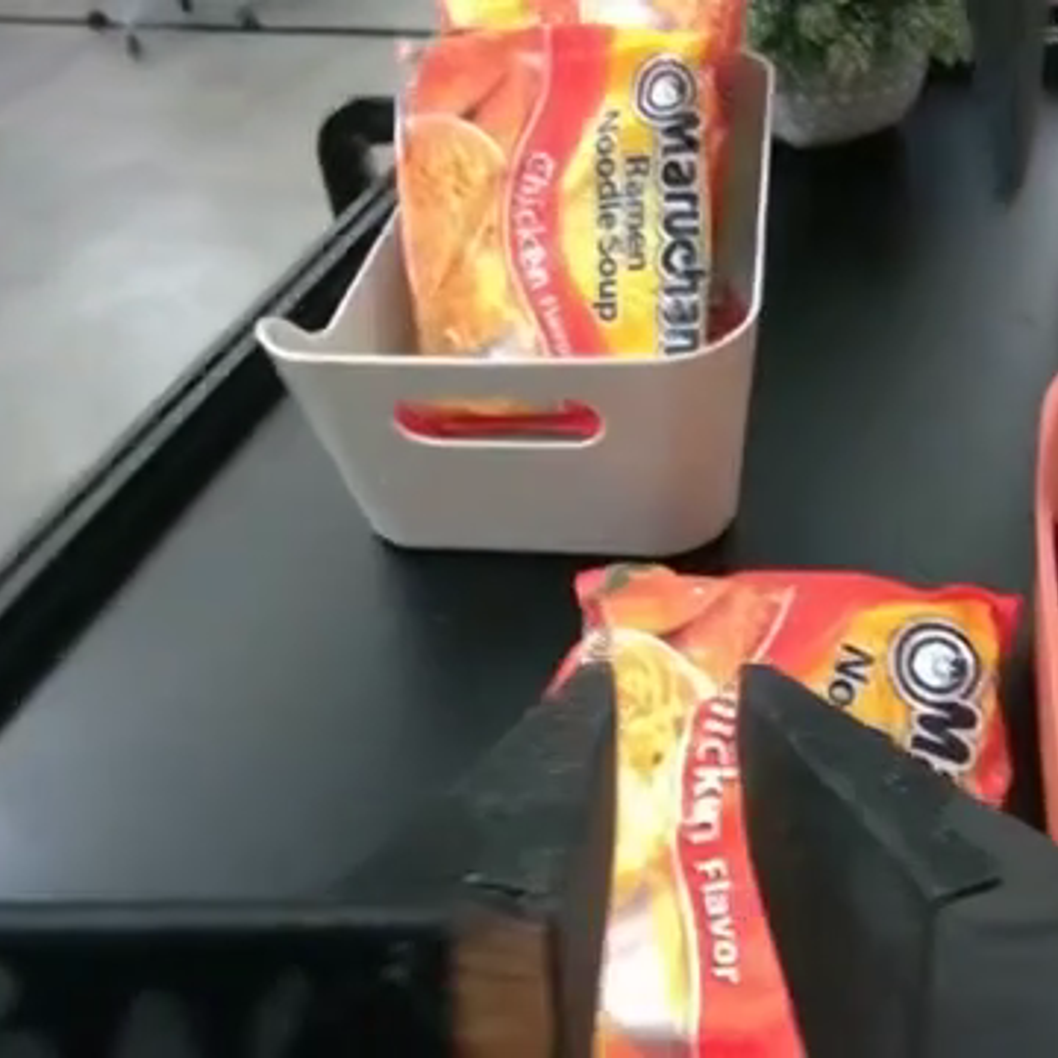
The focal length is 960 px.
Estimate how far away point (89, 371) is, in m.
1.979
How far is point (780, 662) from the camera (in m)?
0.225
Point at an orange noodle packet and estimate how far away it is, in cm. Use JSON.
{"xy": [559, 119], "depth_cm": 31.3}
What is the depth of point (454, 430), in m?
0.267
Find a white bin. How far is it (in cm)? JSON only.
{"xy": [630, 489], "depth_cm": 27.0}
